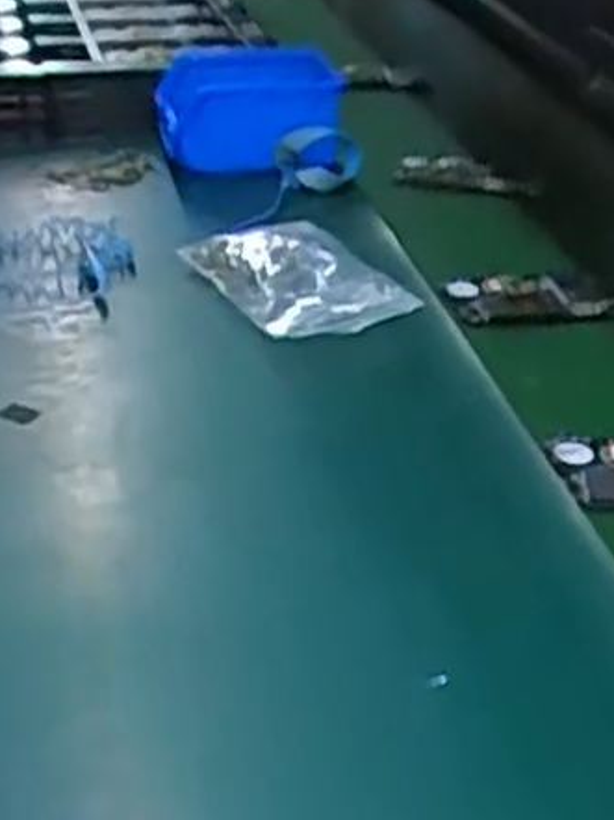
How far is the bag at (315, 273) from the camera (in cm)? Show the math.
Edge pixels: (178, 249), (424, 304)
Real size ≈ 15.8 cm
Size in the image = √((424 − 178)² + (304 − 249)²) = 252 px
Focal length ≈ 1290 px
Distance from the camera = focal length × real size ÷ size in the image = 1290 × 15.8 ÷ 252 = 80.9 cm
